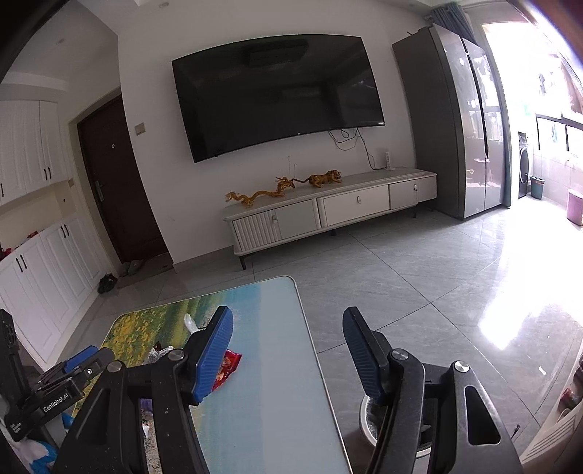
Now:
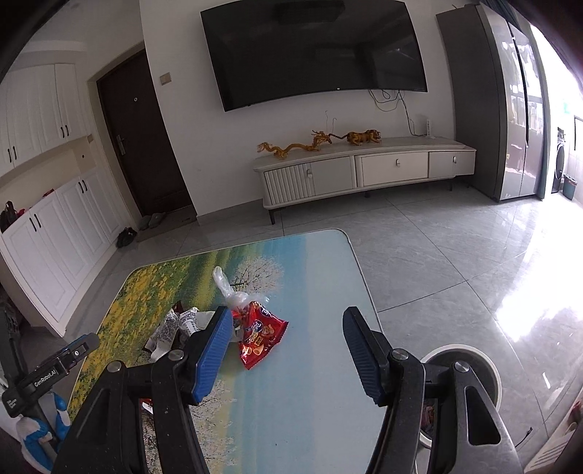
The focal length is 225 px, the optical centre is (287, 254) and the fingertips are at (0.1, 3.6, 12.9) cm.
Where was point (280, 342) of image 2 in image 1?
[236, 370]
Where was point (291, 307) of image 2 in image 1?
[247, 343]
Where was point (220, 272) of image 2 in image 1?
[189, 318]
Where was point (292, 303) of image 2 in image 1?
[248, 340]
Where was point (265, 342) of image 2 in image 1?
[224, 370]
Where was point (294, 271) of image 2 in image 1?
[249, 315]
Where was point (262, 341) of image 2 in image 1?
[222, 369]
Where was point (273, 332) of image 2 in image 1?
[230, 362]
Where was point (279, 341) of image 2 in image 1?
[235, 369]
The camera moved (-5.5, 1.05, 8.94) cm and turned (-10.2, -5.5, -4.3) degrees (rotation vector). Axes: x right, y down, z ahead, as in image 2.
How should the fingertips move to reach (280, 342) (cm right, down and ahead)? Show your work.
Same point in image 1: (236, 370)
Lens distortion: too large to triangulate
Depth ≈ 28.8 cm
Right of the camera ≈ -1.0 cm
Down from the camera ≈ 12.0 cm
From the fingertips = (right, down, depth) − fingertips = (-1.0, 12.0, 28.8) − (0.1, 3.6, 12.9) = (-1.1, 8.4, 15.9) cm
If I closed now, would that point be between the fingertips? no
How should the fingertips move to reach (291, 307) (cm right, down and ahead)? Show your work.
Same point in image 1: (247, 343)
Lens distortion: too large to triangulate
Depth ≈ 33.5 cm
Right of the camera = (x − centre x) × depth / focal length = (291 − 287) × 33.5 / 225 = 0.6 cm
Down from the camera = (y − centre y) × depth / focal length = (307 − 254) × 33.5 / 225 = 7.9 cm
From the fingertips = (right, down, depth) − fingertips = (0.6, 7.9, 33.5) − (0.1, 3.6, 12.9) = (0.5, 4.3, 20.6) cm
If I closed now, would that point be between the fingertips? no
